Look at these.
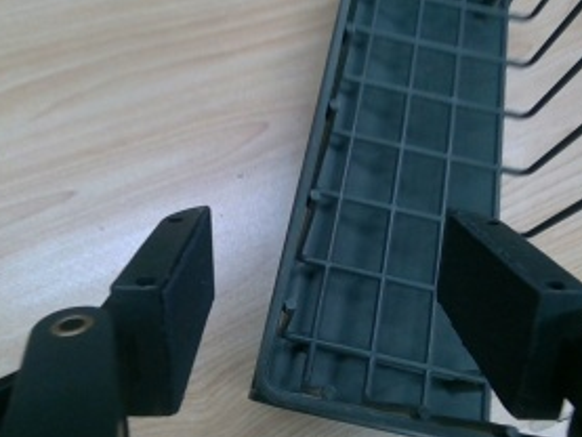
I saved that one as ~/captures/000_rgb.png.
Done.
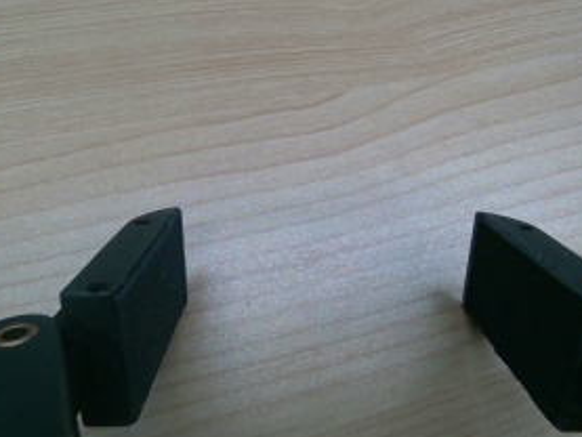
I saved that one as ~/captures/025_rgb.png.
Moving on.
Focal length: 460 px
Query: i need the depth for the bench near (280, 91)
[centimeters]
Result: 14.1 cm
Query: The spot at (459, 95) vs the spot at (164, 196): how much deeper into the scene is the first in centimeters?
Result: 2.1 cm
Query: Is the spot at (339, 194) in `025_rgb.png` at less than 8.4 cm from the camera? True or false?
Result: false
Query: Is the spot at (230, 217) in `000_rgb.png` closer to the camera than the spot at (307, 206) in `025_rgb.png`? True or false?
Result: false
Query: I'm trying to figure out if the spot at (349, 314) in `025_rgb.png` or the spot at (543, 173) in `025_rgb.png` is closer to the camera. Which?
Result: the spot at (349, 314) in `025_rgb.png`
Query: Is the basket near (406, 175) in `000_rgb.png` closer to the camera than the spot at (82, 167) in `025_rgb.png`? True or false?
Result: false
